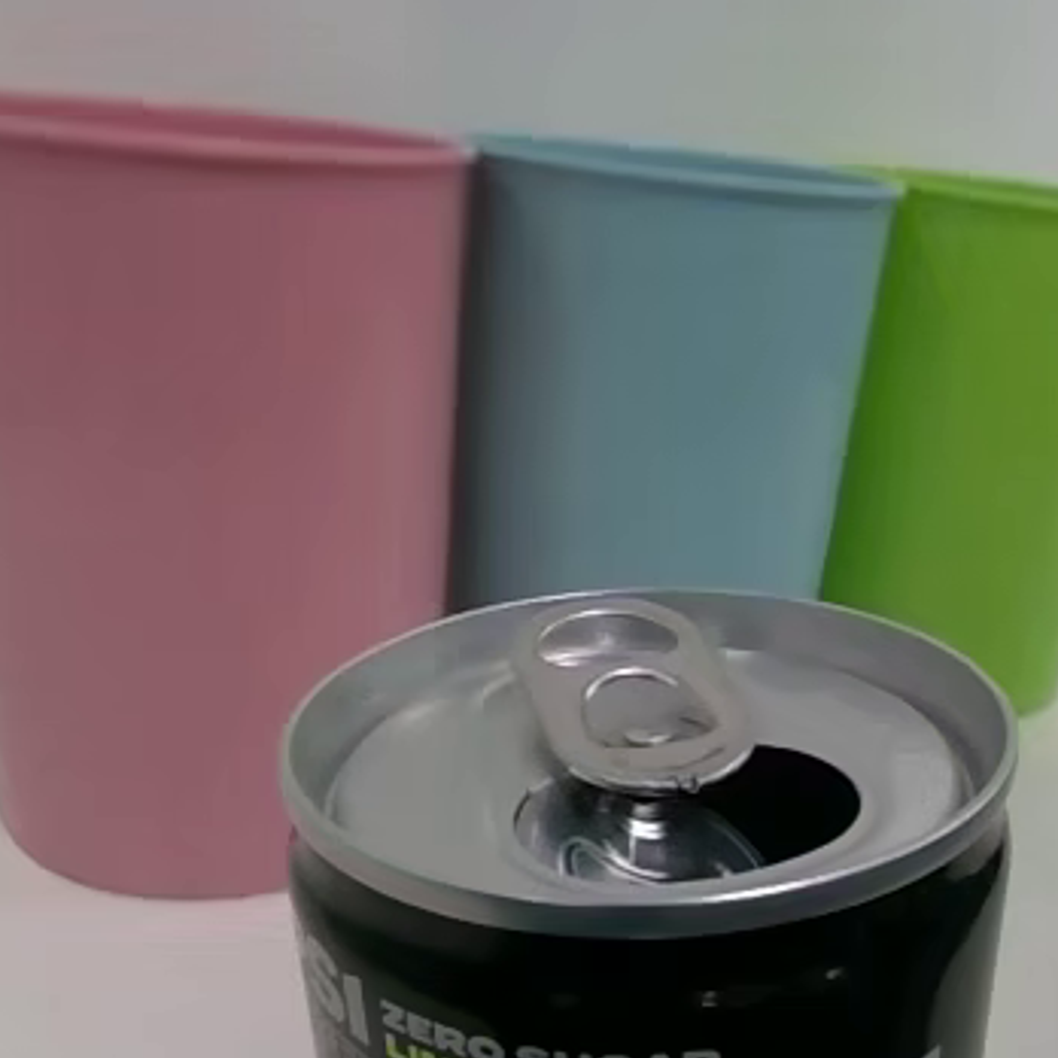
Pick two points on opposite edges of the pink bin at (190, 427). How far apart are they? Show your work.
Actual size ≈ 26.4 cm
Edge pixels: (166, 895), (209, 115)
Apparent size = √((209 − 166)² + (895 − 115)²) = 781 px
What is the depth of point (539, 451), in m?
0.408
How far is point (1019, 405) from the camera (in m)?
0.478
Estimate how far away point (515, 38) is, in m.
0.466
